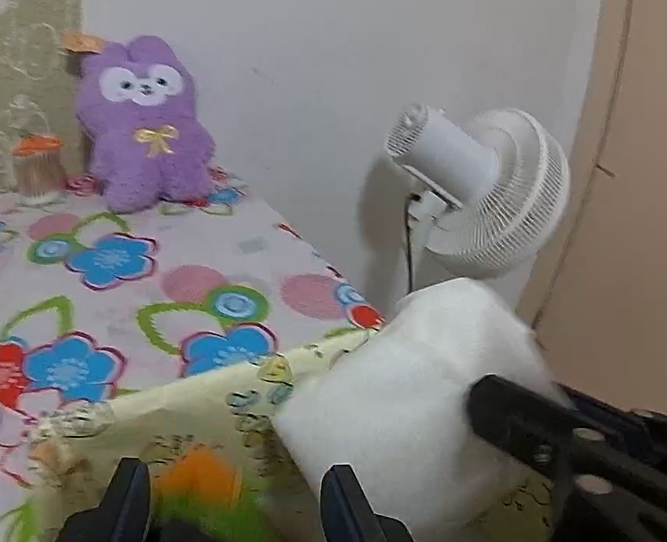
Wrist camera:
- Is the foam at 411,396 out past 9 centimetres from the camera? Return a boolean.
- True
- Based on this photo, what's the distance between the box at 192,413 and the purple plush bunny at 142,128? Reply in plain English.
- approx 38.3 centimetres
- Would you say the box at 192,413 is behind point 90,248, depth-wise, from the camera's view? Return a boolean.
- False
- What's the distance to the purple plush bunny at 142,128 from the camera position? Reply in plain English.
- Its depth is about 44.9 centimetres.
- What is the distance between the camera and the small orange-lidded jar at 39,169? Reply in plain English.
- Roughly 44.0 centimetres.
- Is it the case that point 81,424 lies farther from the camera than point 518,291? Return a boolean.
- False
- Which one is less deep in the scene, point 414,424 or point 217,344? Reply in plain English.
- The closer one is point 414,424.
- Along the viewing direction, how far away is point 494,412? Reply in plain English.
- About 12.5 centimetres.
